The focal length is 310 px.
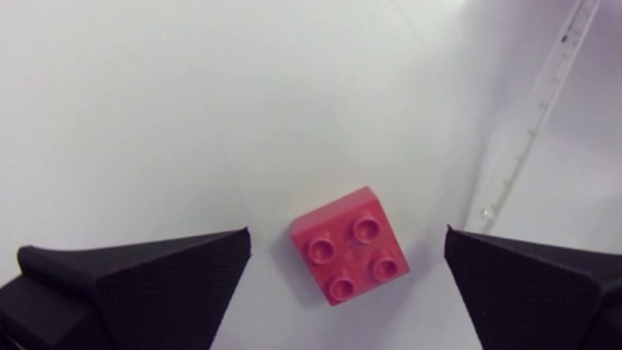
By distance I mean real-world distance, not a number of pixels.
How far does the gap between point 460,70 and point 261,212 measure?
98mm

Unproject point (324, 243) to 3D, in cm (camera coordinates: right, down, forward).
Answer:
(0.4, 2.3, 10.3)

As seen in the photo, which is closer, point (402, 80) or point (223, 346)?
point (402, 80)

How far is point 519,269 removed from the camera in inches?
2.31

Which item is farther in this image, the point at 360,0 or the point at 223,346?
the point at 223,346

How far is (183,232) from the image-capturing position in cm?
12.2

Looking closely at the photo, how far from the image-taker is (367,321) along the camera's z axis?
12.8cm

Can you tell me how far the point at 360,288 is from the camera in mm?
104

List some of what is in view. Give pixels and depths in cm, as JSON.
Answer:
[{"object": "single red brick", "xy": [349, 247], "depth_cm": 10.4}]

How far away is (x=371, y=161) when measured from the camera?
116mm

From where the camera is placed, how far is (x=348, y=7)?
0.11 meters

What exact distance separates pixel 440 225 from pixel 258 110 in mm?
86

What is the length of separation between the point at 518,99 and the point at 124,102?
0.560ft

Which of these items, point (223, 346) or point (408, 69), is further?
point (223, 346)

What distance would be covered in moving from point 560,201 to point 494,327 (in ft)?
0.31

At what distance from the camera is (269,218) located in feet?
0.40

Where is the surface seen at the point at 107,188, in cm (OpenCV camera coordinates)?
(-9.3, 0.8, 12.0)

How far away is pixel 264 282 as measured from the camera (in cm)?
12.5
